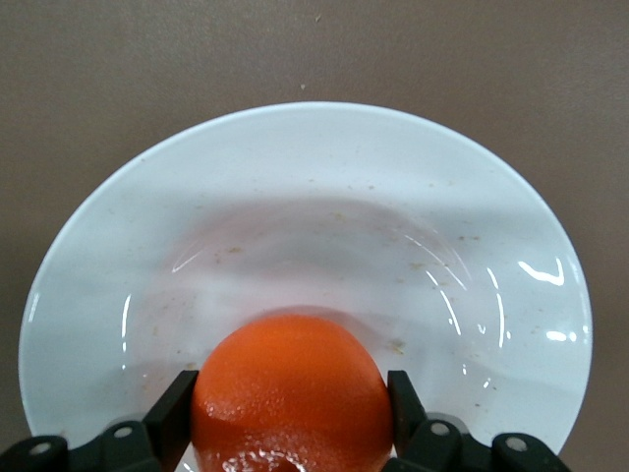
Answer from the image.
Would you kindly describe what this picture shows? A round orange object sits between two black gripper fingers, over a shiny white dish with small crumbs or specks on it.
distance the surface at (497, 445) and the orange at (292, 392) Measured point to point, the surface at (497, 445) and the orange at (292, 392) are 59 millimeters apart.
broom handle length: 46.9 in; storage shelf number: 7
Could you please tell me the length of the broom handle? The broom handle is 46.9 inches long.
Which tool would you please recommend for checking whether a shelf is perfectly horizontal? A spirit level
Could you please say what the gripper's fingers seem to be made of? They seem to be made of black plastic, with metal screws or pins.
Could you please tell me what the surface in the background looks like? A plain brownish-grey surface
